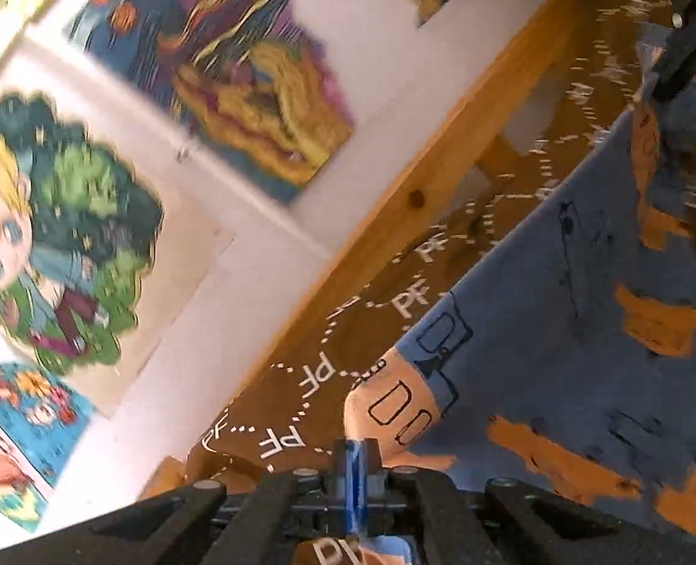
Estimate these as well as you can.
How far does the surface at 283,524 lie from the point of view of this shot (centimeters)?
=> 7.3
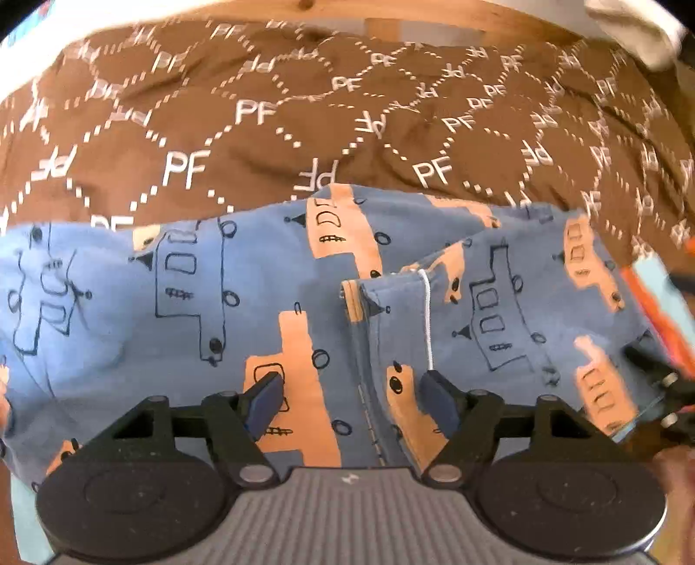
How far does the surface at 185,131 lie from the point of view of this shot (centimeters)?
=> 18.8
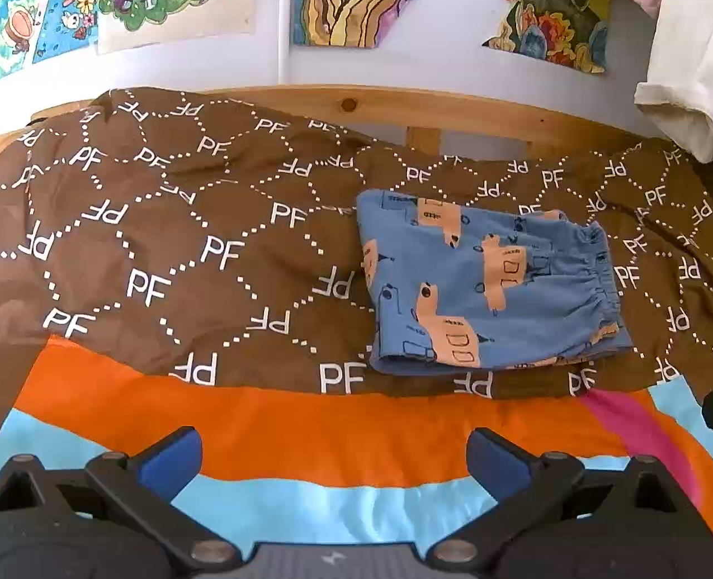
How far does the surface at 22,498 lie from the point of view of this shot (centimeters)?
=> 6.2
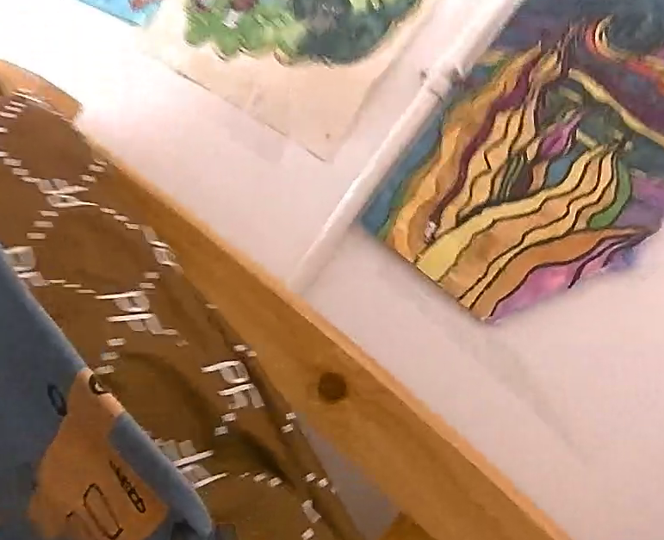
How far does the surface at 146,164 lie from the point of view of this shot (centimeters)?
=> 58.8
